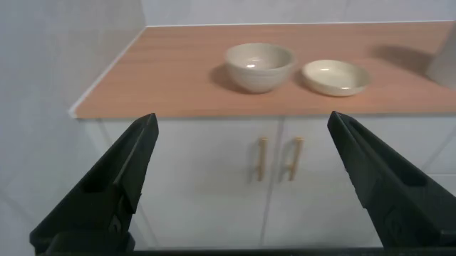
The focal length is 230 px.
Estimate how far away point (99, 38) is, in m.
0.524
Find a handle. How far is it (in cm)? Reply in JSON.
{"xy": [298, 139], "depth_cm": 51.0}
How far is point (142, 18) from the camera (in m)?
0.774
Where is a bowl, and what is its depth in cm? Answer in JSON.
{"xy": [260, 61], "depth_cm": 53.9}
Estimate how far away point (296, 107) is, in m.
0.443
